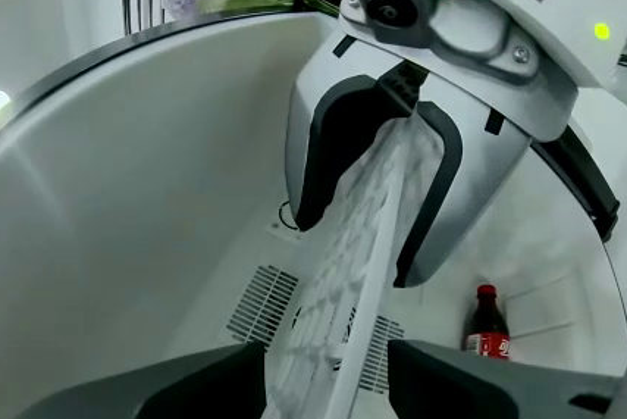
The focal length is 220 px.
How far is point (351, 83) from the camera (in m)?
0.087
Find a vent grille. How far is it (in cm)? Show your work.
Location: (260, 300)
Edge pixels: (241, 296), (282, 316)
Apparent span = √((282 - 241)² + (316 - 296)²) = 46 px
True span ≈ 4.8 cm
Depth = focal length × true span / apparent span = 220 × 4.8 / 46 = 23.0 cm
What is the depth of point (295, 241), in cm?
27.2
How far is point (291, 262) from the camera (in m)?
0.258
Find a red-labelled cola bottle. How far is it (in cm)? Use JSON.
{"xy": [489, 325], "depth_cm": 25.5}
